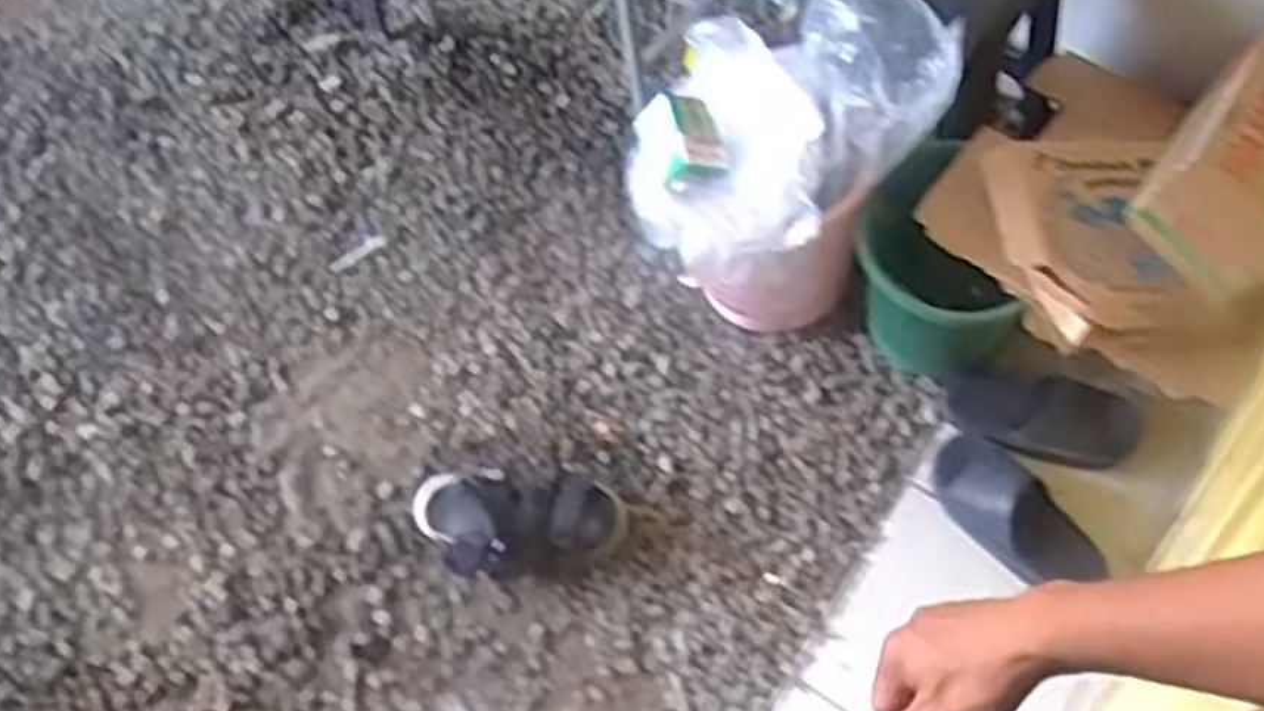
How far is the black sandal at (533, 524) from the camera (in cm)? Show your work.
Edges: (414, 524), (630, 524)
Physical size ≈ 27.3 cm
Size in pixels = 630 - 414 = 216 px
Focal length ≈ 1170 px
Distance from the camera = focal length × physical size / size in pixels = 1170 × 27.3 / 216 = 147.9 cm
